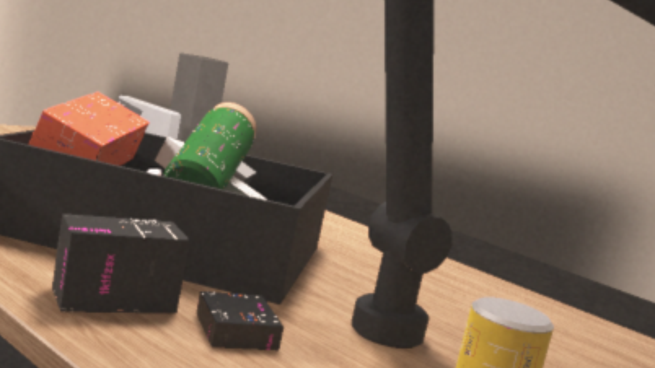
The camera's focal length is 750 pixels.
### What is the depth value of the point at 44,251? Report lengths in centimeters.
91 centimetres

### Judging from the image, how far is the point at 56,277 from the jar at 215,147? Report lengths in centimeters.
26 centimetres

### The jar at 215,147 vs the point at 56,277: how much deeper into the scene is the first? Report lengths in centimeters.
17 centimetres

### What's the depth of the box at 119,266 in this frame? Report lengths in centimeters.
76 centimetres

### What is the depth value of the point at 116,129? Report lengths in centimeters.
100 centimetres

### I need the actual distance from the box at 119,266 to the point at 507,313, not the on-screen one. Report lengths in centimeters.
38 centimetres

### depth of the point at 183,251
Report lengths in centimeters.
79 centimetres

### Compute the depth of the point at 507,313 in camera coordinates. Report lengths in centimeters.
68 centimetres

